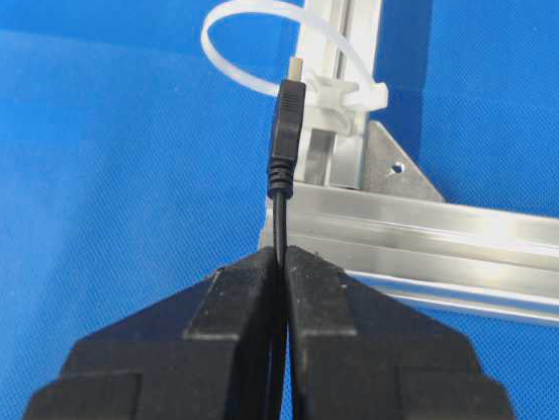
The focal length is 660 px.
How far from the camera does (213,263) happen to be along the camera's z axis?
23.7cm

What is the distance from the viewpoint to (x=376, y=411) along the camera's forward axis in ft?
0.25

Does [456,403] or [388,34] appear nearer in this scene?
[456,403]

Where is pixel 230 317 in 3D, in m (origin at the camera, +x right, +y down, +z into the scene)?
(-0.008, 0.017, 0.102)

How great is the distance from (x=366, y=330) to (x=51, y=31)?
0.23 m

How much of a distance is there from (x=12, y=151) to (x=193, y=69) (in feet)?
0.26

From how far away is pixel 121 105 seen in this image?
26.4 centimetres

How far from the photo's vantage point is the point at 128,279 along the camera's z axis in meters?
0.23

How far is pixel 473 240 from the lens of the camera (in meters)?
0.21

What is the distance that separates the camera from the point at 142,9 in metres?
0.28

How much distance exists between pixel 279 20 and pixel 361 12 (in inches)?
1.73

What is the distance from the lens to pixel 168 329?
0.10 meters

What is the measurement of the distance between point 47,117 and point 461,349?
8.54 inches

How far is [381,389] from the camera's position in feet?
0.26

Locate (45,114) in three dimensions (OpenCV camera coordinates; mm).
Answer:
(-93, -38, 262)

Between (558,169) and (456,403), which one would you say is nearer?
(456,403)

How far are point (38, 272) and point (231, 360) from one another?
172 millimetres

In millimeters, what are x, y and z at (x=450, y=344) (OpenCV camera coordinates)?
(23, 18, 89)

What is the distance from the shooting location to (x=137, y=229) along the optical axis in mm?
243

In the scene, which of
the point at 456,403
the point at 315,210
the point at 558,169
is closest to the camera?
the point at 456,403

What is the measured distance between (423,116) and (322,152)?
2.22 inches

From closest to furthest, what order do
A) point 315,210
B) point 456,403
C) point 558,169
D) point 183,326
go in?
point 456,403, point 183,326, point 315,210, point 558,169
